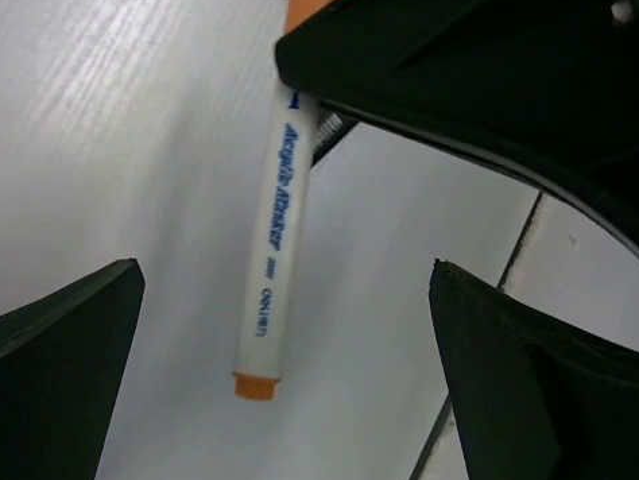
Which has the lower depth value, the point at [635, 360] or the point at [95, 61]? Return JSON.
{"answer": "point at [635, 360]"}
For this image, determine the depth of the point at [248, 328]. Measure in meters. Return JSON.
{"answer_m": 0.137}
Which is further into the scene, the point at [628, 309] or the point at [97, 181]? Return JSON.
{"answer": "point at [628, 309]"}
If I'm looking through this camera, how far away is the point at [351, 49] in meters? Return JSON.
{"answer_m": 0.122}
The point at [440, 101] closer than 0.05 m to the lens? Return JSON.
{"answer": false}
